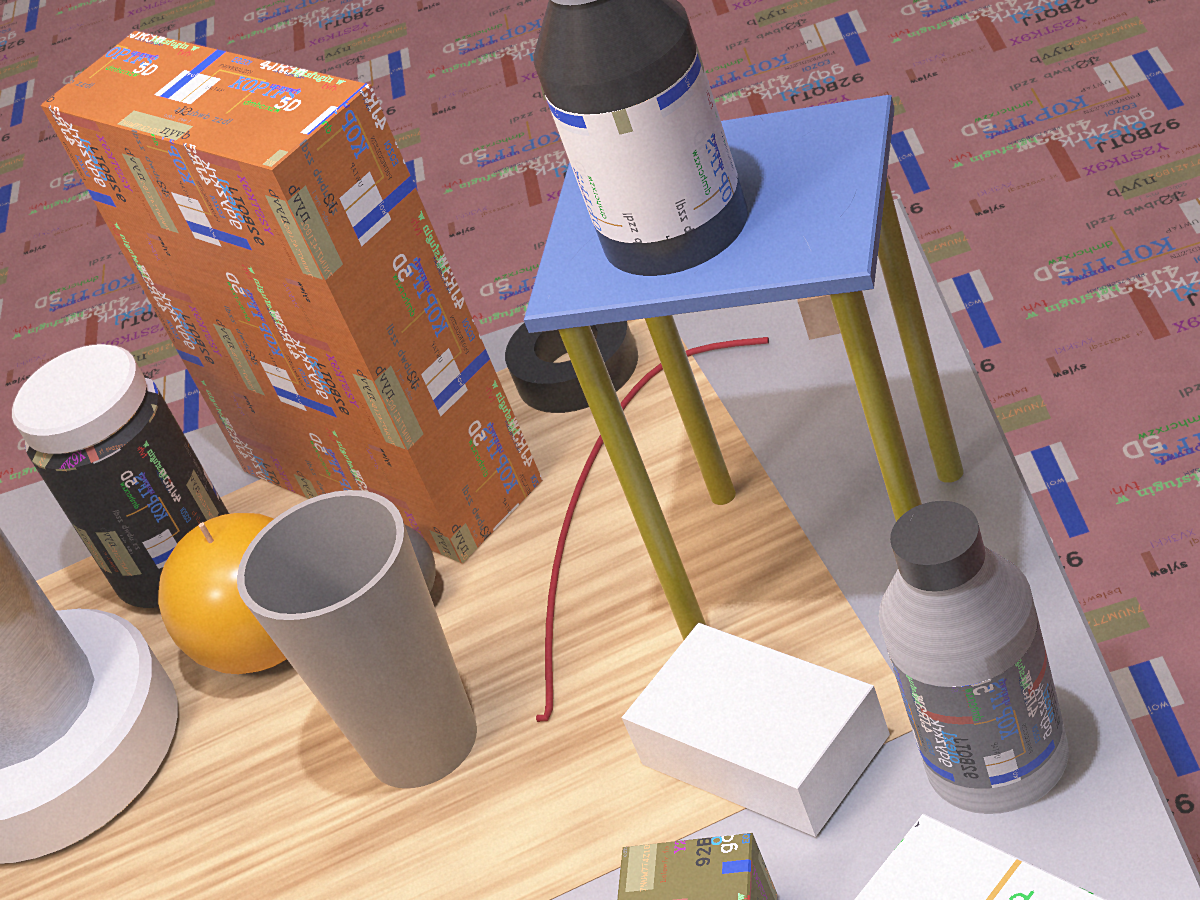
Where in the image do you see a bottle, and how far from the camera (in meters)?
(971, 664), 0.731 meters

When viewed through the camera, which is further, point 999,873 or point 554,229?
point 554,229

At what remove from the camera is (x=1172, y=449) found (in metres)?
1.85

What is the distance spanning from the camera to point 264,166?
831 mm

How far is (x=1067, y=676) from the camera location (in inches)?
32.31

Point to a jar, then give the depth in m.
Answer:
(115,464), 0.946 m

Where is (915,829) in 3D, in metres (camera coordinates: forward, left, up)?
(0.565, -0.083, -0.099)

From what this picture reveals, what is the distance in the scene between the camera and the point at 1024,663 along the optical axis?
0.74 m

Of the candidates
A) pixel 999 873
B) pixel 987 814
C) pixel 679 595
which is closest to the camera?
pixel 999 873

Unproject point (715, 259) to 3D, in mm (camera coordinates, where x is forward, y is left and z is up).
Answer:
(760, -41, 67)

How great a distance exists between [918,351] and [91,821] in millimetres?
395

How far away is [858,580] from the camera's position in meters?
0.89

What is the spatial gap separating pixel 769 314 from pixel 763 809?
0.30 metres

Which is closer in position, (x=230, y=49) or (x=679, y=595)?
(x=679, y=595)

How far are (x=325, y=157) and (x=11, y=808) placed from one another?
29.9 cm

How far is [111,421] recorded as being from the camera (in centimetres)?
93.9

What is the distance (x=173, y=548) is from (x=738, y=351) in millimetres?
278

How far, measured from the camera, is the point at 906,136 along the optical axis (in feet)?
7.56

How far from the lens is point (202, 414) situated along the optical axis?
231.6 centimetres
